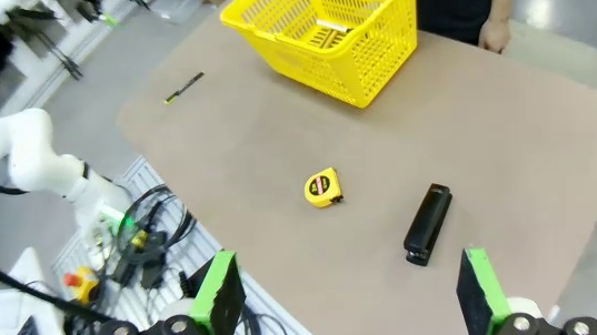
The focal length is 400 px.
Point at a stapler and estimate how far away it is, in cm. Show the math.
Location: (428, 222)
Edges: (411, 263), (441, 185)
Span in pixels = √((441 - 411)² + (263 - 185)²) = 84 px
Physical span ≈ 12.1 cm
Distance = focal length · physical span / span in pixels = 400 · 12.1 / 84 = 57.6 cm
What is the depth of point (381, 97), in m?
0.769
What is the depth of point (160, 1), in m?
3.424
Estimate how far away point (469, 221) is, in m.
0.571
